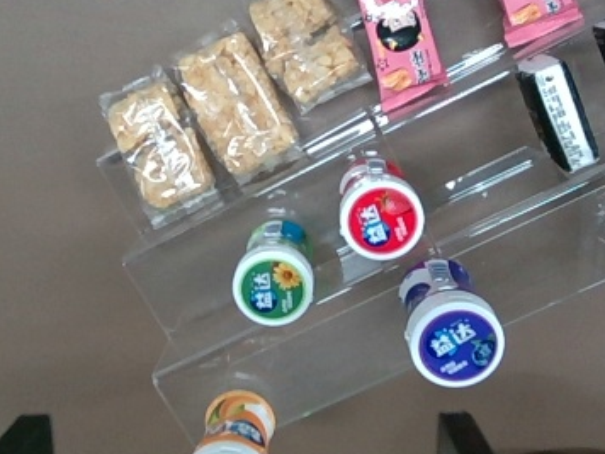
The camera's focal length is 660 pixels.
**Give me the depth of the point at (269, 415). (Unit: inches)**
19.2 inches.

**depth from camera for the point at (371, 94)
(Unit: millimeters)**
570 millimeters.

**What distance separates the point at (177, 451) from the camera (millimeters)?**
685 millimeters.

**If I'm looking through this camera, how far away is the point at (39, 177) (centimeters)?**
60.9 centimeters.

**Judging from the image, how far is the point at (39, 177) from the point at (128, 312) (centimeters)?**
15.4 centimeters.

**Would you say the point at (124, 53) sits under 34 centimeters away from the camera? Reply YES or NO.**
NO.

